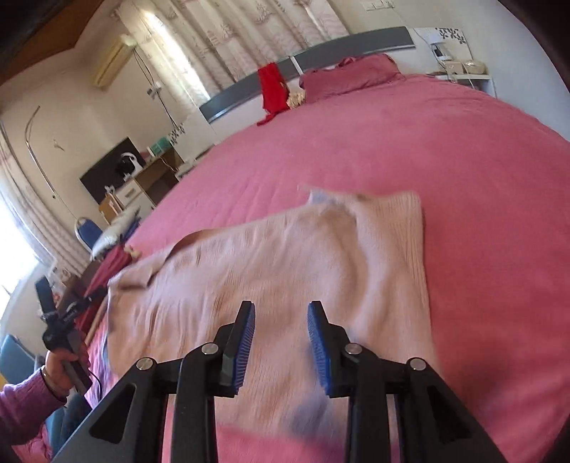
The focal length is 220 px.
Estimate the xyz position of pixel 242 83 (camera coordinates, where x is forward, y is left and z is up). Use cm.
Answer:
(133.9, 30.4, 129.8)

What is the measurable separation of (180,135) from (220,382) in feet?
7.573

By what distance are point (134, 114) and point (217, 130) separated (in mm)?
1205

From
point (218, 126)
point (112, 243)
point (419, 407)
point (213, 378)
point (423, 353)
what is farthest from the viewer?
point (218, 126)

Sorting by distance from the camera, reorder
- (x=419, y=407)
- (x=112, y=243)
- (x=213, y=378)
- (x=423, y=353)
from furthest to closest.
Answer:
(x=112, y=243) → (x=423, y=353) → (x=213, y=378) → (x=419, y=407)

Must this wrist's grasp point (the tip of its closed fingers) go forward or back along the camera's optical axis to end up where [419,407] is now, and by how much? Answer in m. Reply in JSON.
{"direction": "back", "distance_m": 0.085}

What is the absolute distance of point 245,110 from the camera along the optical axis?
1.493 metres

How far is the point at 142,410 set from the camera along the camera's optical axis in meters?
0.043

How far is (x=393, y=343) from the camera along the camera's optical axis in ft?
0.366

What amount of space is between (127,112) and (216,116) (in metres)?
1.295

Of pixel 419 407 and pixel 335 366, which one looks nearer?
pixel 419 407

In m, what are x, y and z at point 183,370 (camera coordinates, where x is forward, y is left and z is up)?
(0.062, 0.034, -0.043)

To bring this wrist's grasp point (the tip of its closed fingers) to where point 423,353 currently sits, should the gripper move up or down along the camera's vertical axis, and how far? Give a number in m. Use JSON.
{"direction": "down", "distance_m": 0.027}

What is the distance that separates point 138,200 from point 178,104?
1010mm

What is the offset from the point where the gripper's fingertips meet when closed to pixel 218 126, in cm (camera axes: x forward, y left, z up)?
(151.4, 54.9, 110.2)

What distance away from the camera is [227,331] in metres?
0.092

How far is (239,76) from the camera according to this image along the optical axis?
51.71 inches

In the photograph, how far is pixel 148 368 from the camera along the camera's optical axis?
0.062 meters

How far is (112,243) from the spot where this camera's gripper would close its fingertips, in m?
1.382

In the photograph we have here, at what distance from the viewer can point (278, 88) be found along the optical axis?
1221 millimetres

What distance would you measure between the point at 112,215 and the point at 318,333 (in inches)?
84.22

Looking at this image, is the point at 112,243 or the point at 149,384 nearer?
the point at 149,384

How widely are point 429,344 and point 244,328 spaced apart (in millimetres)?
112

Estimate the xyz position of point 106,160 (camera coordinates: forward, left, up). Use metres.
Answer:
(1.576, 1.798, 0.898)

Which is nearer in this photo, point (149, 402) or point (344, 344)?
point (149, 402)

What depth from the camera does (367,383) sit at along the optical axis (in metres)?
0.057

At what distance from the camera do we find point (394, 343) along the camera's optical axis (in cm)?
11.1
